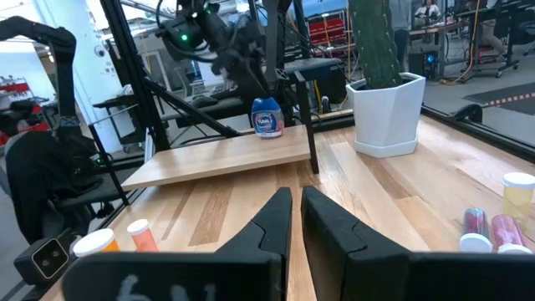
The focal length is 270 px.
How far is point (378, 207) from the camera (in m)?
0.404
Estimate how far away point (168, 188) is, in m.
0.660
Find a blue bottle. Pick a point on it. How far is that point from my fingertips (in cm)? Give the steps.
Where the fingertips would meet: at (295, 198), depth ≈ 10.9 cm
Blue bottle: at (267, 118), depth ≈ 66.3 cm
Ahead = object depth − fingertip depth = 66.3 − 10.9 = 55.4 cm
Right of the fingertips ≈ -1.4 cm
Down from the fingertips ≈ -10.2 cm
Distance = √(ahead² + right² + down²) = √(55.4² + (-1.4)² + (-10.2)²) = 56.3 cm
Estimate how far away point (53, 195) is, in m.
1.513
